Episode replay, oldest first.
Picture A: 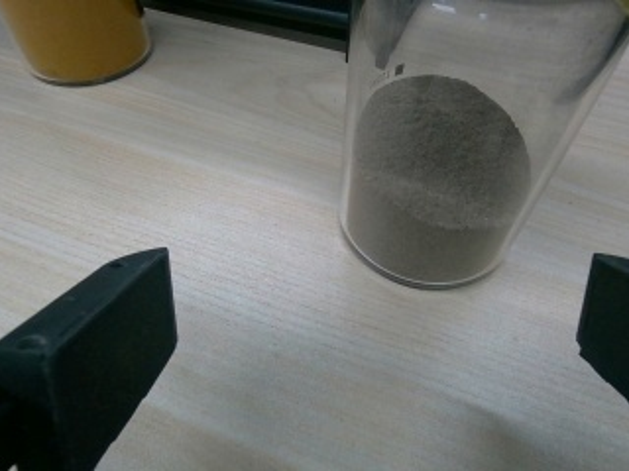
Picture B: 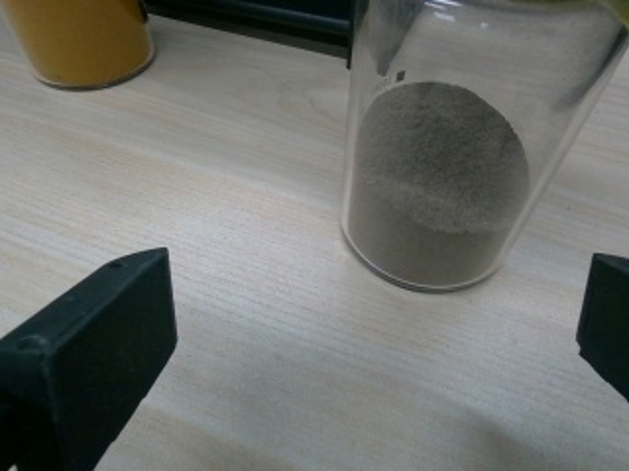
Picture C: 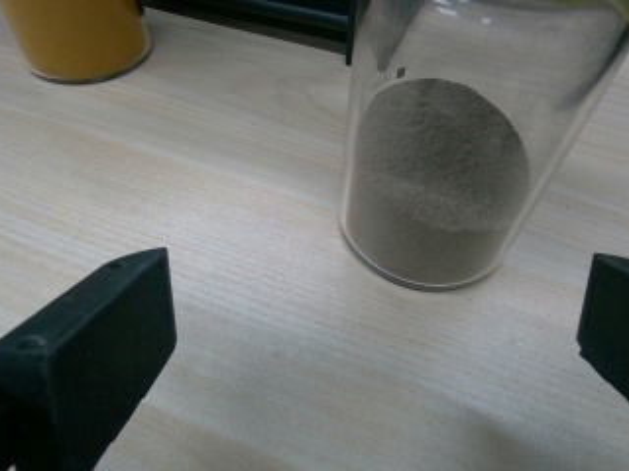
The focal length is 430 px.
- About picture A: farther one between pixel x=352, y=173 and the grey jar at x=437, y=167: Pixel x=352, y=173
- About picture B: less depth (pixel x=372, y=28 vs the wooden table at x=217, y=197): Pixel x=372, y=28
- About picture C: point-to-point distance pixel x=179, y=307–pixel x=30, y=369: 7.4 cm
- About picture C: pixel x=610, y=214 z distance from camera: 15.1 cm
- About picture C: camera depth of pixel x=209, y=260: 13.7 cm
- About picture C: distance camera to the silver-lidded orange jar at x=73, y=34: 18.2 cm
